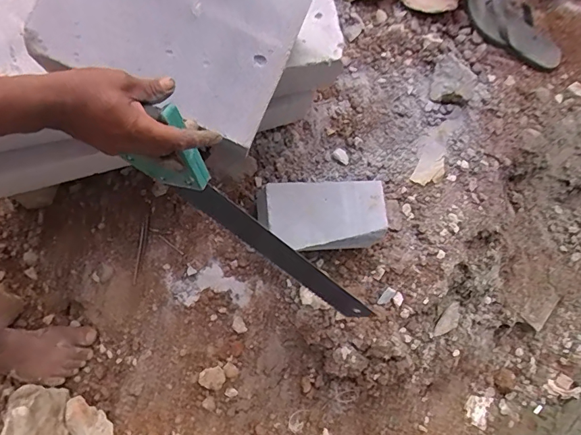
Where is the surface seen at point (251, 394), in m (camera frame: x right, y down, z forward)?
(-0.073, 0.335, 0.823)

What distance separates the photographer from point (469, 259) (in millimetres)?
922

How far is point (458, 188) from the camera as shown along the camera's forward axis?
2.967ft

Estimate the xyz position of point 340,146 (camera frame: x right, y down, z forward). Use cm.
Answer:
(10.3, -14.4, 88.9)

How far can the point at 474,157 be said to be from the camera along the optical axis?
946mm

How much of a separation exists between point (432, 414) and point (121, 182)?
84.1cm

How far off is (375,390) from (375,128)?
54.3cm

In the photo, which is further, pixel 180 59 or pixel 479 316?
pixel 479 316

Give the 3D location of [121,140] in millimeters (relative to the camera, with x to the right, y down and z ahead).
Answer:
(-163, -74, 422)

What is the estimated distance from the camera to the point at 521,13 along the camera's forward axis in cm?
108.5

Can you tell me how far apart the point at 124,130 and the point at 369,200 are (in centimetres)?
43.9

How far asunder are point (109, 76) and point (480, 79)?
87.8 cm

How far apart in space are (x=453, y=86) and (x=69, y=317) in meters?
0.903

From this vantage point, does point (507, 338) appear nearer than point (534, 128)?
No

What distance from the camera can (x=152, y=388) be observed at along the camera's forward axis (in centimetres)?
79.3

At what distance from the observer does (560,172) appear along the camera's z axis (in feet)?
3.383

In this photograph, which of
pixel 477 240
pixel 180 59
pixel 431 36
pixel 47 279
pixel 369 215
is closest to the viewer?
pixel 180 59

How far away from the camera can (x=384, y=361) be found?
854mm

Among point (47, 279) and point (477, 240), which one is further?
point (477, 240)

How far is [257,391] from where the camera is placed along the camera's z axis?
827mm

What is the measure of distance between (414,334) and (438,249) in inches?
7.03

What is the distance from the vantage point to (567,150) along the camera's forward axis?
100.2 cm

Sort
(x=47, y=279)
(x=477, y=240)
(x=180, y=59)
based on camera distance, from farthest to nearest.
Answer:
(x=477, y=240)
(x=47, y=279)
(x=180, y=59)
